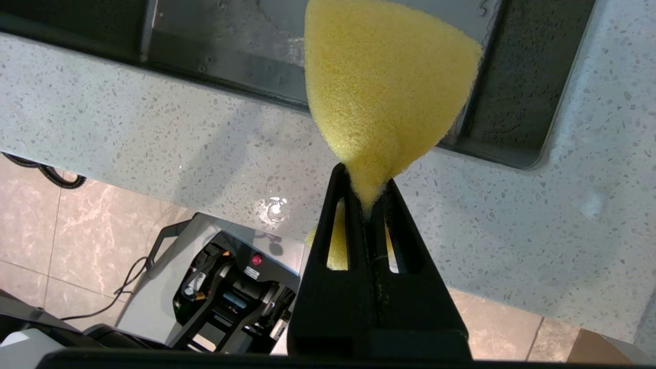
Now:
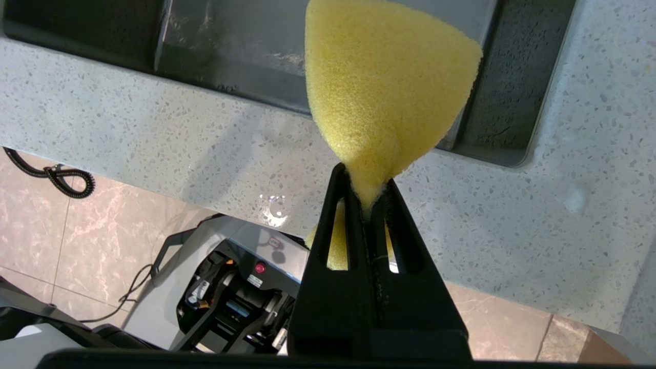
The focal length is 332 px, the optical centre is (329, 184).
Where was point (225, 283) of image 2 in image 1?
[222, 274]
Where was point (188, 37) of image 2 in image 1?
[180, 23]
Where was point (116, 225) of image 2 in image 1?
[110, 216]
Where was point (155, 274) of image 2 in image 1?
[150, 266]
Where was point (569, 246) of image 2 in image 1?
[584, 254]
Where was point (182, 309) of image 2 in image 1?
[179, 301]
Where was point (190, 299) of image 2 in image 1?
[187, 291]
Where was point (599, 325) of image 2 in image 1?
[612, 335]
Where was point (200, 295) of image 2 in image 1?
[197, 287]
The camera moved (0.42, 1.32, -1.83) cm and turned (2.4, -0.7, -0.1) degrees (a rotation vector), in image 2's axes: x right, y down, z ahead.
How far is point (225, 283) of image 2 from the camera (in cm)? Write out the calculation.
Same point in image 1: (222, 274)
Lens distortion: small
Corrected for the turn = (222, 274) rotated by (-2.4, 0.7, 0.1) degrees = (225, 289)
Parallax in y = 289 - 283 = 6 px, too small to triangulate
Estimated depth ≈ 102.0 cm
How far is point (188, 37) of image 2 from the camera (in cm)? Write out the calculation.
Same point in image 1: (180, 23)
Lens distortion: small
Corrected for the turn = (180, 23) rotated by (-2.4, 0.7, 0.1) degrees = (188, 40)
Parallax in y = 40 - 37 = 3 px, too small to triangulate
Estimated depth ≈ 52.1 cm
